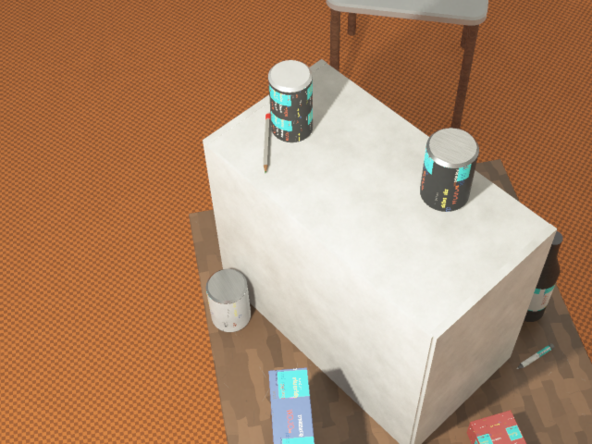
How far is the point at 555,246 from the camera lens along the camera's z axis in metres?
1.50

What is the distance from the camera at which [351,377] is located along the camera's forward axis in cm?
153.1

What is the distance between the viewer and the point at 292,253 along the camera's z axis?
1410 millimetres

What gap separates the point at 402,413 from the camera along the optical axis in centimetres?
144.9

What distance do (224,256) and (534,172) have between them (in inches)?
52.50

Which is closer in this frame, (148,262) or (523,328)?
(523,328)

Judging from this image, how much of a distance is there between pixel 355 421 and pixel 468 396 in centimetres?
20.3

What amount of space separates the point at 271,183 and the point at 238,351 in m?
0.41

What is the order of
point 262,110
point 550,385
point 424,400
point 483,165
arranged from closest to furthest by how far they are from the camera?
point 424,400 → point 262,110 → point 550,385 → point 483,165

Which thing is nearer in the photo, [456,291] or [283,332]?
[456,291]

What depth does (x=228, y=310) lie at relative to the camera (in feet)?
5.27

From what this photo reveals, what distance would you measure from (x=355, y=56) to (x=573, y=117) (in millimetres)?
724

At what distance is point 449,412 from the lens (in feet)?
5.07

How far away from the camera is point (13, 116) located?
112.62 inches

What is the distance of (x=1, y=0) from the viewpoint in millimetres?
3192

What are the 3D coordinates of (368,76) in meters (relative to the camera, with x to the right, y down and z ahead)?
(0.236, -0.474, 2.932)

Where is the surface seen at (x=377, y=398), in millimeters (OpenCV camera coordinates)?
(136, 292, 1495)
